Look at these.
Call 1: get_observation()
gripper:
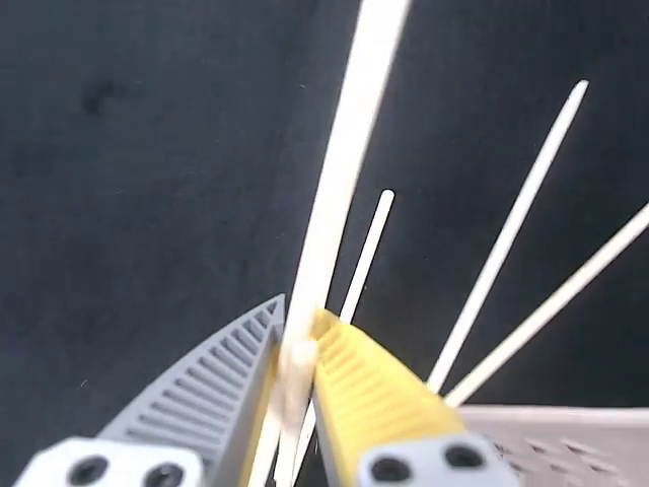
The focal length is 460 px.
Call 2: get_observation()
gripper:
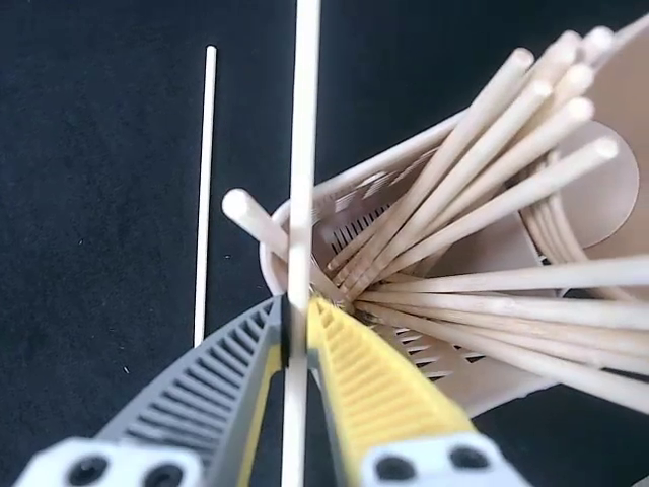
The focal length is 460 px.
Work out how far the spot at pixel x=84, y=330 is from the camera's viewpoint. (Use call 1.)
22.0 cm
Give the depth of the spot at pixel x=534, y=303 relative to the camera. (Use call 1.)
22.3 cm
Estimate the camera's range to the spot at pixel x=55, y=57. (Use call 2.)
29.5 cm
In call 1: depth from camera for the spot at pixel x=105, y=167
21.4 cm
